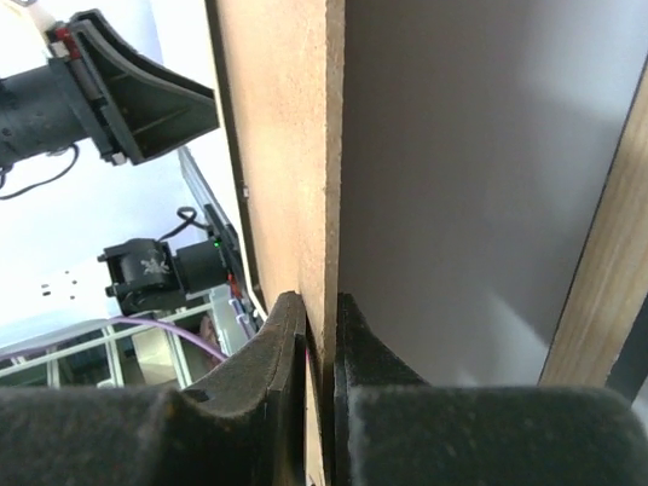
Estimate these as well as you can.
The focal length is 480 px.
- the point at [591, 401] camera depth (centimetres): 3.2
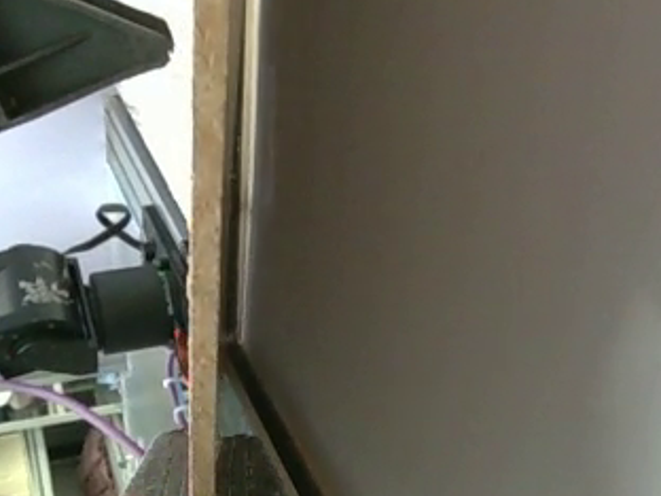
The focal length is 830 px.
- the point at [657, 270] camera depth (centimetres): 18.2
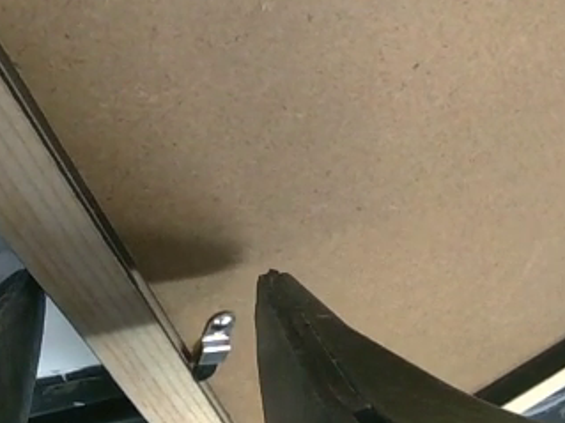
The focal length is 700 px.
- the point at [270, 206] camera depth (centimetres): 15.7
